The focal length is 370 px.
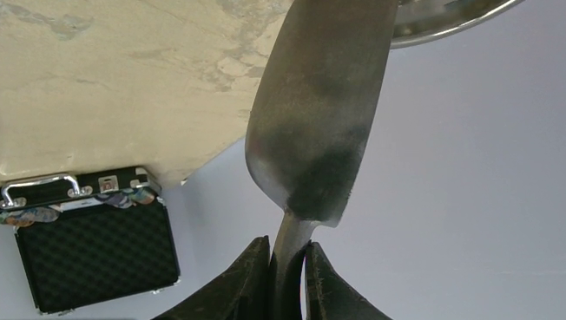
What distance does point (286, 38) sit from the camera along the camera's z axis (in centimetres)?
12.1

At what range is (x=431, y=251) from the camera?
363 millimetres

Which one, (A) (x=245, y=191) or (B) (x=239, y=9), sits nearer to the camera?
(B) (x=239, y=9)

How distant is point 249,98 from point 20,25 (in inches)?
9.32

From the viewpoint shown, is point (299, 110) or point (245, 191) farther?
point (245, 191)

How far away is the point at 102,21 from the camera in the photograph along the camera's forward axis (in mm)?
247

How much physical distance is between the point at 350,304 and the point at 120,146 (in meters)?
0.505

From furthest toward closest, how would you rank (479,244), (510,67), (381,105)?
(381,105), (479,244), (510,67)

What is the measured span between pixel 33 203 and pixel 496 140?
660 millimetres

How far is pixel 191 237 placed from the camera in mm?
979

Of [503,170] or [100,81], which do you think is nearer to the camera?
[503,170]

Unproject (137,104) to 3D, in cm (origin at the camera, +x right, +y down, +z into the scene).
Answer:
(-14.7, -5.6, 39.1)

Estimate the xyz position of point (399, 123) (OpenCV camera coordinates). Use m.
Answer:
(0.120, -0.037, 0.378)

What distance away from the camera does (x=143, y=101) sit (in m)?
0.388

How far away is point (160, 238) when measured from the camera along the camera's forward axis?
2.807ft

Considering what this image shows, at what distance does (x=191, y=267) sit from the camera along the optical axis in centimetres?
98.8

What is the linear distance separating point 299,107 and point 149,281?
85.1 centimetres

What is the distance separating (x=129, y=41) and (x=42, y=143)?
25.3cm

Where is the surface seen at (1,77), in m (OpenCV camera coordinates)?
(-0.208, -0.061, 0.291)

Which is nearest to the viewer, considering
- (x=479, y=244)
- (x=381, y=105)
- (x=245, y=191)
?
(x=479, y=244)

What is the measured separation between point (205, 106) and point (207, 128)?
95 millimetres

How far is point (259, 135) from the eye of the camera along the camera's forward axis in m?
0.118

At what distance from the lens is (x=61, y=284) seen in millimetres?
815
